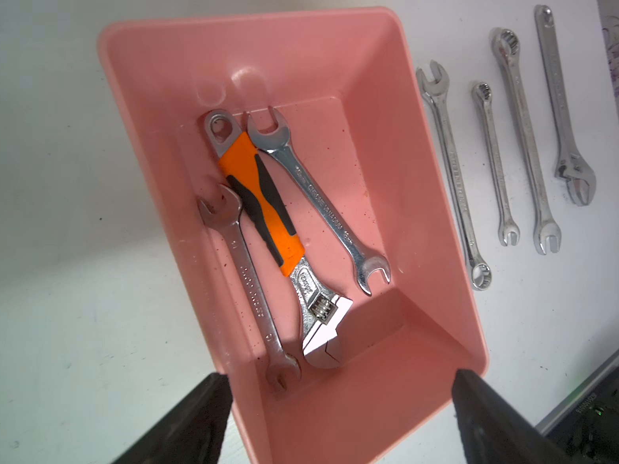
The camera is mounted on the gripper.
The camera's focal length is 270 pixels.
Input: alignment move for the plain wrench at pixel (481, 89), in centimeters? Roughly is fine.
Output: 15 to the right / 9 up
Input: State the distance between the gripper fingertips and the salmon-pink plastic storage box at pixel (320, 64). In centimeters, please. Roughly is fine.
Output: 18
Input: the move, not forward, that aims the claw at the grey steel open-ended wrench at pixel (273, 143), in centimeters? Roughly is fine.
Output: 6 to the left / 5 up
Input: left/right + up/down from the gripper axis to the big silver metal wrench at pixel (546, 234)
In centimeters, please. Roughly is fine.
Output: 26 to the right / 6 down
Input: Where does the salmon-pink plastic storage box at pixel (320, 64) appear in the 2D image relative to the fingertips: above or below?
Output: above
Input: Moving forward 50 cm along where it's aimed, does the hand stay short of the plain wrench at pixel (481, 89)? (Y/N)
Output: N
